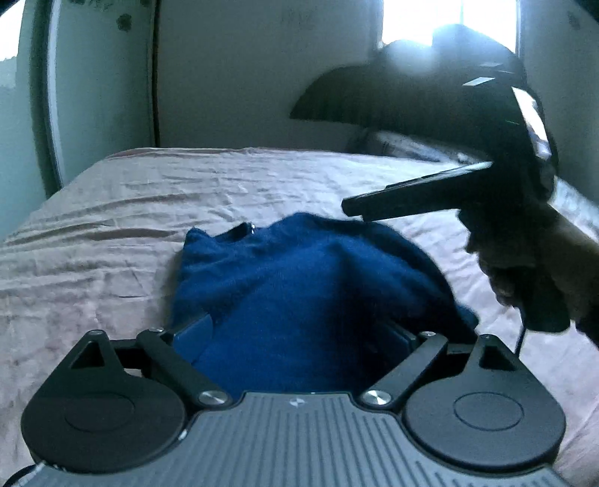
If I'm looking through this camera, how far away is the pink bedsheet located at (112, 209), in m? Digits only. 0.325
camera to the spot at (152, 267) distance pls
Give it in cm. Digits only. 24.2
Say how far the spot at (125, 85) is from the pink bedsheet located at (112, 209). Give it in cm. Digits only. 101.3
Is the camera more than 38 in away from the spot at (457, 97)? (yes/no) Yes.
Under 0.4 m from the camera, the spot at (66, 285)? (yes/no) Yes.
